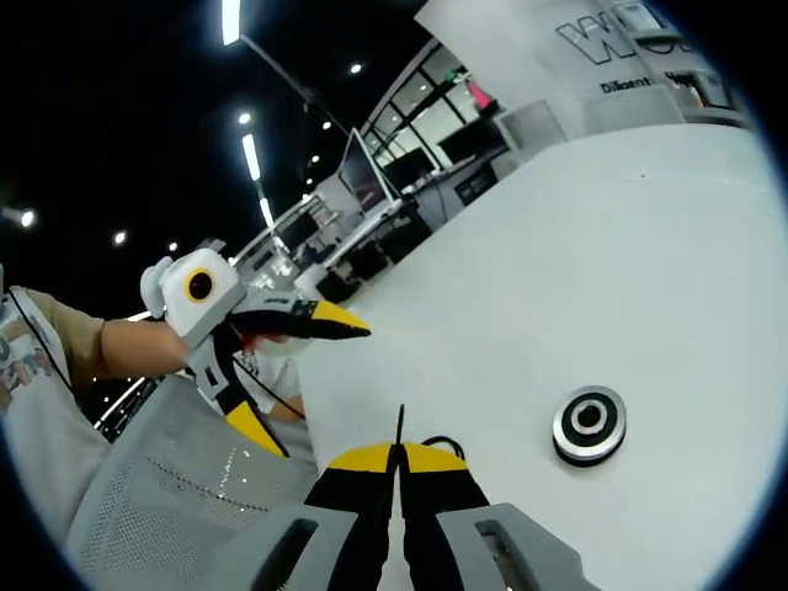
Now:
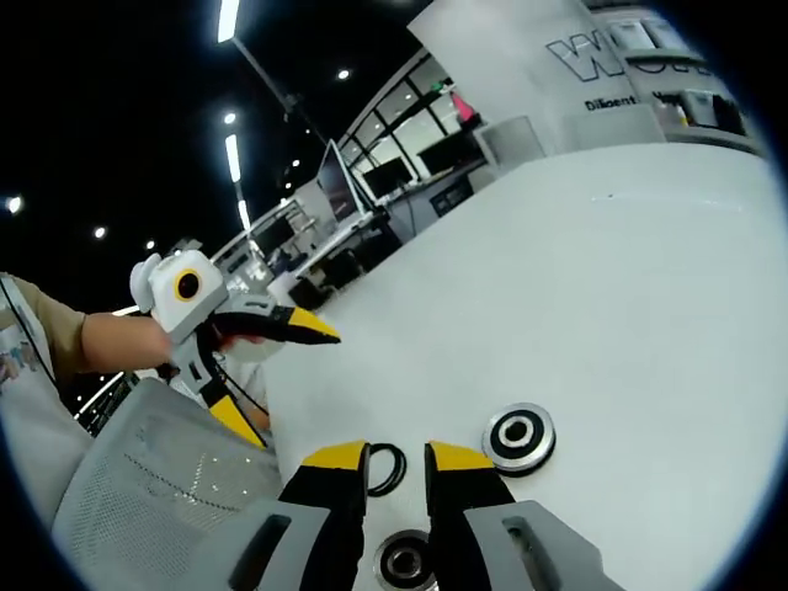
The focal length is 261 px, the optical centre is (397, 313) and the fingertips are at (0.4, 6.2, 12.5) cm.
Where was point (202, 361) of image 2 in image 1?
[219, 365]
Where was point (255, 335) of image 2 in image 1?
[277, 334]
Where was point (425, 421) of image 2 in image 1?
[476, 414]
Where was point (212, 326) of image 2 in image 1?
[230, 327]
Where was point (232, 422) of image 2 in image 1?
[248, 430]
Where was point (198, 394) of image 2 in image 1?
[214, 400]
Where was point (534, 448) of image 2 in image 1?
[607, 436]
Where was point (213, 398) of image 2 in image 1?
[230, 404]
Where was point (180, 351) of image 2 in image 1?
[196, 355]
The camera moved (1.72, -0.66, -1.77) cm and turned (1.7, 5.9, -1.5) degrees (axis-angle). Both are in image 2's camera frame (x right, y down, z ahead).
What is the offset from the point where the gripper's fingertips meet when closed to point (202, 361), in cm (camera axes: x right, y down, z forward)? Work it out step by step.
Same point in image 1: (219, 365)
Lens distortion: too large to triangulate
Depth: about 16.8 cm
Right of the camera: about -16.0 cm
Down from the camera: about 4.0 cm
Offset = (right, down, depth) - fingertips = (-16.0, 4.0, 16.8) - (0.4, 6.2, 12.5) = (-16.4, -2.2, 4.3) cm
Between the fingers? no
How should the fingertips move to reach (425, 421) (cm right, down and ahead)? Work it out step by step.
Same point in image 1: (476, 414)
Lens distortion: too large to triangulate
Depth: about 18.6 cm
Right of the camera: about 2.1 cm
Down from the camera: about 8.3 cm
Offset = (right, down, depth) - fingertips = (2.1, 8.3, 18.6) - (0.4, 6.2, 12.5) = (1.7, 2.1, 6.1) cm
Between the fingers? no
